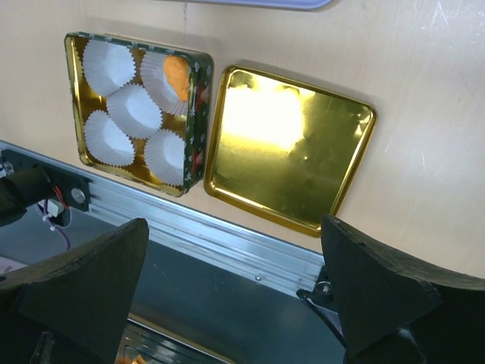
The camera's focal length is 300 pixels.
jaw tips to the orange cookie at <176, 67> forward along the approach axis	9 inches.
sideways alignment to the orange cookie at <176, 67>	Left by 3 inches.
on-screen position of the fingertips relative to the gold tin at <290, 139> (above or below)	Below.
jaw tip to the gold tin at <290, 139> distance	9 inches.
